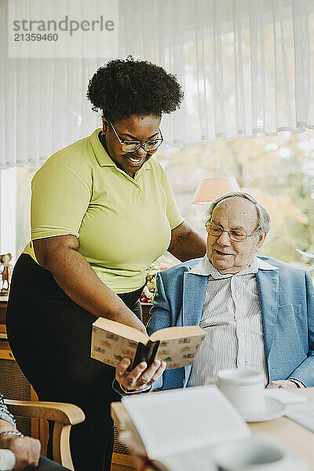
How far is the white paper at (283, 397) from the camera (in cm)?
114.7
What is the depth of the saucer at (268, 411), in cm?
101.2
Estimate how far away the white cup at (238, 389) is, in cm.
101.7
